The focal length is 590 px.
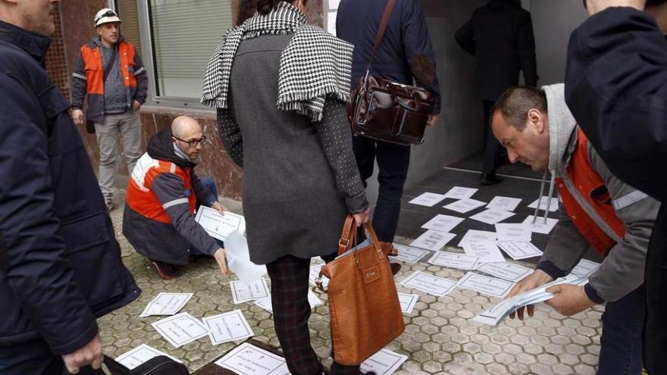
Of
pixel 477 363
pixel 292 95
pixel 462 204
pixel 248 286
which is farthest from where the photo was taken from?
pixel 462 204

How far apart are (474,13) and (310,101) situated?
13.9 ft

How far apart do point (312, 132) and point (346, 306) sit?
27.3 inches

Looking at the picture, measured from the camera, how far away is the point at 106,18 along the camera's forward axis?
5414 mm

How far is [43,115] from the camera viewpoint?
1.57 m

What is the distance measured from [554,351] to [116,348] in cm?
233

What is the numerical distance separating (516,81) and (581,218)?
4053 mm

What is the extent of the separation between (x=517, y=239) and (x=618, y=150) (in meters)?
3.71

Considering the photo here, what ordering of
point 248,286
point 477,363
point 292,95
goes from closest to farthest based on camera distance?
point 292,95 → point 477,363 → point 248,286

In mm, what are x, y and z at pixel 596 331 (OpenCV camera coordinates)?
(1404, 770, 3150)

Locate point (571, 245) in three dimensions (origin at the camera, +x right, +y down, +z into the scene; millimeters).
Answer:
(920, 222, 2273)

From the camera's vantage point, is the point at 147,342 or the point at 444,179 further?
the point at 444,179

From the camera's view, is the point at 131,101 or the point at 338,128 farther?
the point at 131,101

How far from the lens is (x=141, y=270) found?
4.34 m

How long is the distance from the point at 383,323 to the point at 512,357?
88 centimetres

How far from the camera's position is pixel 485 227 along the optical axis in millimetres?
4773

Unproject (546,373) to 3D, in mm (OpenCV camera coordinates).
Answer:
(1019, 887, 2814)

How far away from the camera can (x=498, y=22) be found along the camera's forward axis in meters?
5.70

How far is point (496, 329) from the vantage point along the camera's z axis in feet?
10.6

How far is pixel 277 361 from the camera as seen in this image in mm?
3004

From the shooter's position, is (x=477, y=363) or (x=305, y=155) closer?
(x=305, y=155)

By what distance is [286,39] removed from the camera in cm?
220

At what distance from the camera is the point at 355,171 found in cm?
234
